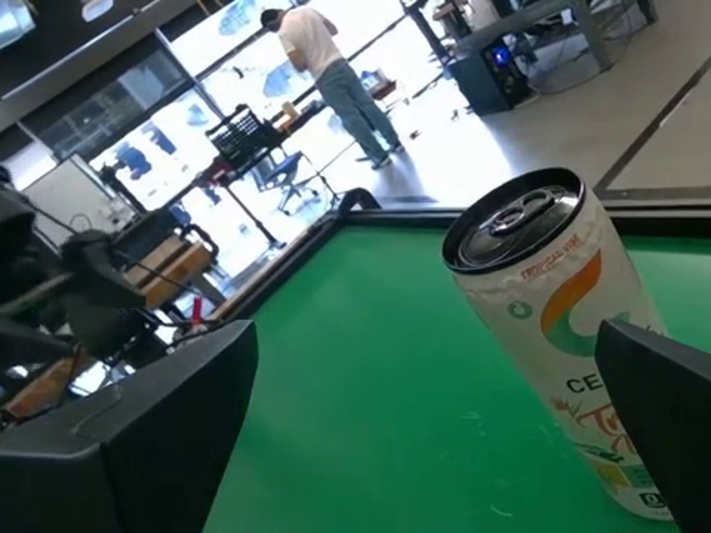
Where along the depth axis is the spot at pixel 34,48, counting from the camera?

approximately 11.6 feet

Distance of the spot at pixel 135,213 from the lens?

approximately 10.7 feet

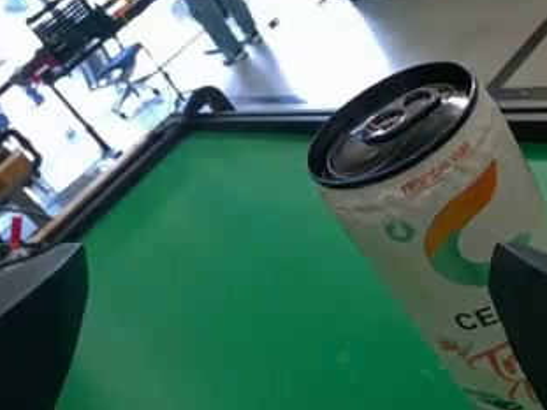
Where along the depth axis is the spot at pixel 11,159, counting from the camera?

approximately 5.5 feet

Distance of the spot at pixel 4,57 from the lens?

approximately 11.4 feet

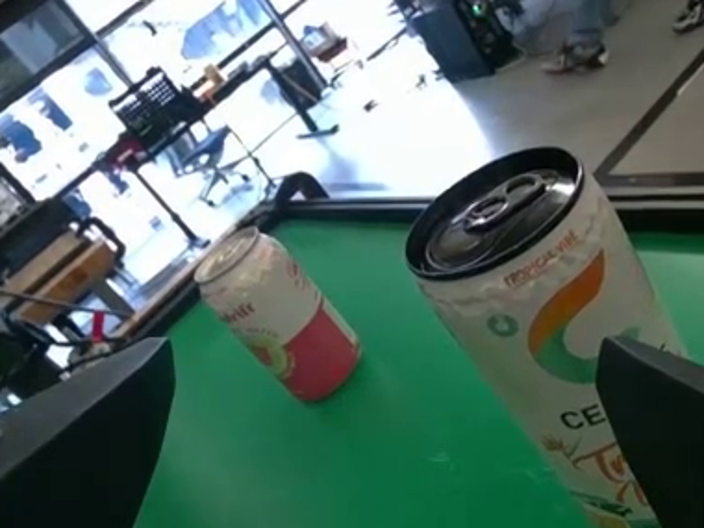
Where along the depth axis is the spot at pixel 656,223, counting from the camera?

approximately 1.3 feet

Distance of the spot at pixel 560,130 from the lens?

approximately 7.7 feet

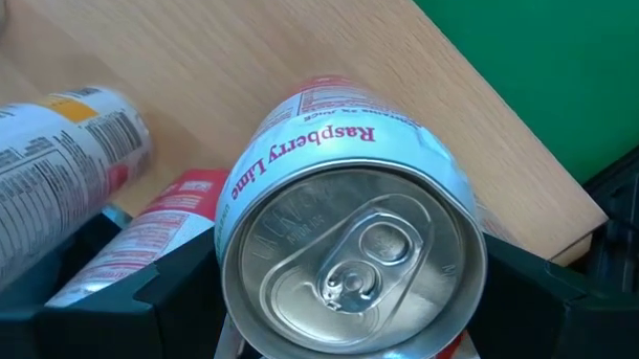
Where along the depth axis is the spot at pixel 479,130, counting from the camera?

approximately 0.6 feet

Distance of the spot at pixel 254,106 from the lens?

approximately 0.6 feet

